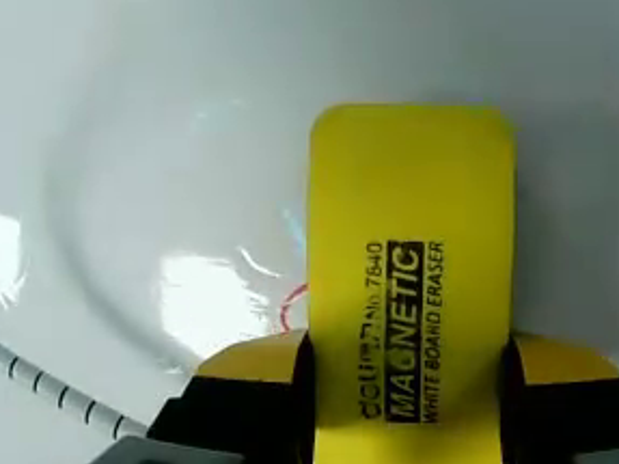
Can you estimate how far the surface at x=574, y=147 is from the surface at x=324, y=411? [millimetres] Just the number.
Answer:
100
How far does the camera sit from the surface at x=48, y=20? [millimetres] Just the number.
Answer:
169
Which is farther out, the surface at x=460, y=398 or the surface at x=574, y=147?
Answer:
surface at x=574, y=147
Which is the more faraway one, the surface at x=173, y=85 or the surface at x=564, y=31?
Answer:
surface at x=173, y=85
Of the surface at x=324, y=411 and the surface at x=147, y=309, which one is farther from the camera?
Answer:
surface at x=147, y=309
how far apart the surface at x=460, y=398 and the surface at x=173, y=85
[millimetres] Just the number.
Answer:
131
